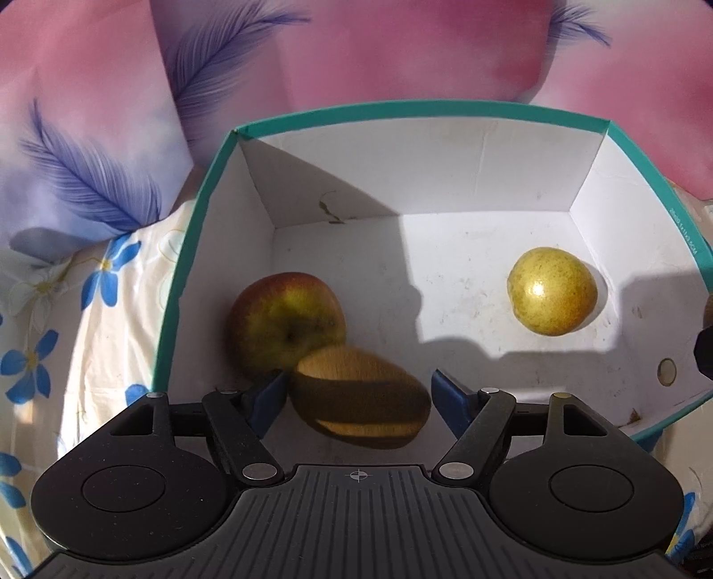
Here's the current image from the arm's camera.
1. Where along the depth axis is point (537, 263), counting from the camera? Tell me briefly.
Around 18.4 cm.
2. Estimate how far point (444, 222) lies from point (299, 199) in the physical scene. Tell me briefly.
About 11.9 cm.
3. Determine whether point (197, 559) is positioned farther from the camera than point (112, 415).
nope
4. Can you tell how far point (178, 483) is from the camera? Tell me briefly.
Looks like 5.2 cm.
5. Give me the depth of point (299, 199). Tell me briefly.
About 25.4 cm from the camera.
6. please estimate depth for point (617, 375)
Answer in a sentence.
The depth is 18.5 cm.
